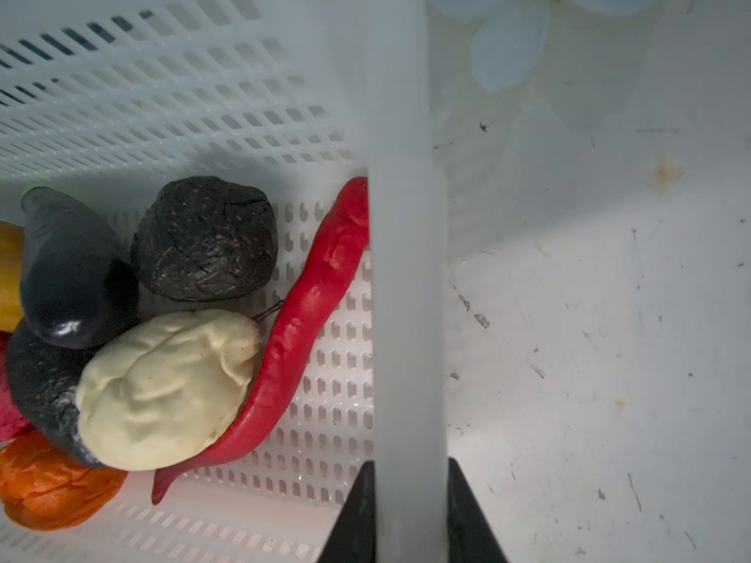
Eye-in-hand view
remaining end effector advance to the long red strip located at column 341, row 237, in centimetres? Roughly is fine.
9 cm

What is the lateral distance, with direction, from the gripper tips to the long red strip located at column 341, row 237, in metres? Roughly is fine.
0.03 m left

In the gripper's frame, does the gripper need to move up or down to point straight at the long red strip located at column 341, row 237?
up

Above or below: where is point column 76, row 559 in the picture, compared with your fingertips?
below

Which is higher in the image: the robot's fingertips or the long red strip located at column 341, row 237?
the long red strip located at column 341, row 237

